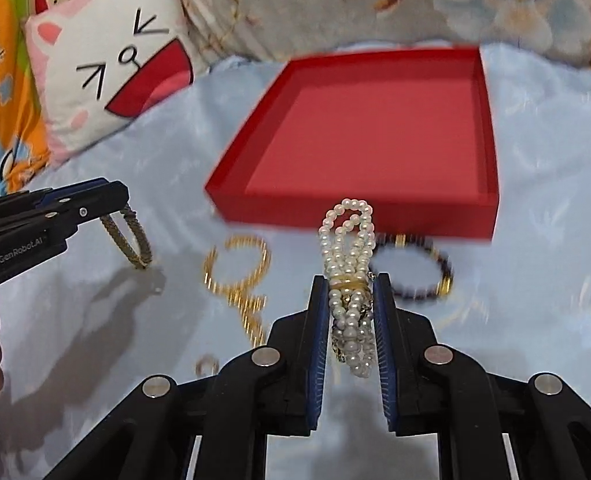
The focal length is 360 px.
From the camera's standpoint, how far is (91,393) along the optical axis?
0.800 feet

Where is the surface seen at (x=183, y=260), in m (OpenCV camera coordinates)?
(-0.104, 0.020, 0.321)

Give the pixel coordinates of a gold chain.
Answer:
[237,274]

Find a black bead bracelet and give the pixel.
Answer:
(417,268)

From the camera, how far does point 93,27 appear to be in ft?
1.666

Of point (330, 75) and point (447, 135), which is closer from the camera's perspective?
point (447, 135)

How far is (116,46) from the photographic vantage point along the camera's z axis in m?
0.527

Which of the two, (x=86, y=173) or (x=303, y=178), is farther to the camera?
(x=86, y=173)

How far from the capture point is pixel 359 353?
116mm

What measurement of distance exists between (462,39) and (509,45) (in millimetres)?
69

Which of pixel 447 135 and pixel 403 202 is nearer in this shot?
pixel 403 202

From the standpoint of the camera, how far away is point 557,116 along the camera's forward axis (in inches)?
11.20

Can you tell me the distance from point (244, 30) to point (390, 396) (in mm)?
676

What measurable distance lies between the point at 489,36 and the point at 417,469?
49.7 cm

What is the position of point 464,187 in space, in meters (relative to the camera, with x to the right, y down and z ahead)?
(0.143, -0.043, 0.279)

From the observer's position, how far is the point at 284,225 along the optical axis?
1.010 ft

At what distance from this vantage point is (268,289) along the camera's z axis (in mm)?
275

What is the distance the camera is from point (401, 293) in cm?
24.0

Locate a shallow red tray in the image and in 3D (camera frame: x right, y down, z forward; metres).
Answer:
(369, 134), at (0.077, -0.111, 0.360)

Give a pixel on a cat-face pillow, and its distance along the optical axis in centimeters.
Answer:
[113,72], 53.8 centimeters

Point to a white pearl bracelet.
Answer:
(347, 251)
